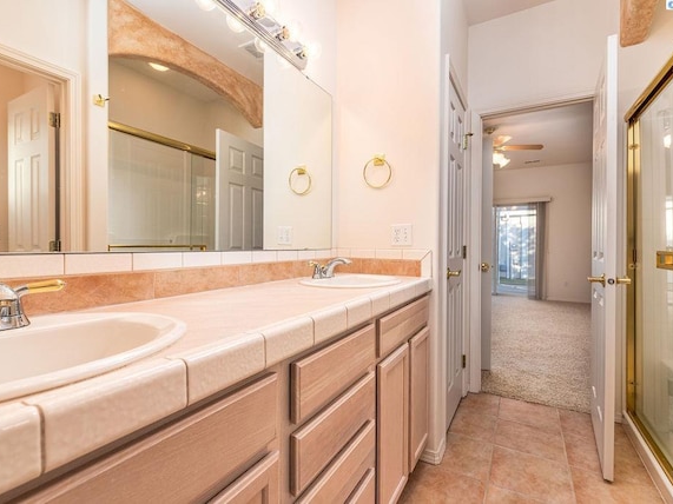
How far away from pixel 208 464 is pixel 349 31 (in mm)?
2162

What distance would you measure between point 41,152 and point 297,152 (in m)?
1.11

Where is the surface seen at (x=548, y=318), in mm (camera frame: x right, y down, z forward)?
(3070, 962, 4875)

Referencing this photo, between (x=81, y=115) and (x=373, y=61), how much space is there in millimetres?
1473

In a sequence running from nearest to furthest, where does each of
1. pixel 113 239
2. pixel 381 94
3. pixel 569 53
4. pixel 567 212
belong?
1. pixel 113 239
2. pixel 381 94
3. pixel 569 53
4. pixel 567 212

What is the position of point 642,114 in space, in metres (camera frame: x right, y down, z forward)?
(1.75, -0.78, 1.92)

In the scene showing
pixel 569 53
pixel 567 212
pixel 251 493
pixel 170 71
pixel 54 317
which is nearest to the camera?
pixel 251 493

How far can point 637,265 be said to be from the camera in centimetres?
202

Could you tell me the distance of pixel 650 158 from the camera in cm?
190

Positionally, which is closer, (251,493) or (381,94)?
(251,493)

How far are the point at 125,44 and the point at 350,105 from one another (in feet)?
3.90

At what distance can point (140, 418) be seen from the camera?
1.31 ft

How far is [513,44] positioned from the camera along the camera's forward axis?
2.36m

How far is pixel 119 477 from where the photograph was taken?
0.39 meters

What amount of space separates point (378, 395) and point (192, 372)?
0.75 m

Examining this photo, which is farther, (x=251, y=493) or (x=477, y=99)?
(x=477, y=99)

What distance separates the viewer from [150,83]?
1.07 metres

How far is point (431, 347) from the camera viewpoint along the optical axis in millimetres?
1678

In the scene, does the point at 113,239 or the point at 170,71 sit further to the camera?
the point at 170,71

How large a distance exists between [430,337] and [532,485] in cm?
76

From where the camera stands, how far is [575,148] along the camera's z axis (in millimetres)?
5114

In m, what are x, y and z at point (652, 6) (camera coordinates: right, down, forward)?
(1.54, -1.20, 1.64)

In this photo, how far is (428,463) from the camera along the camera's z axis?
167 centimetres
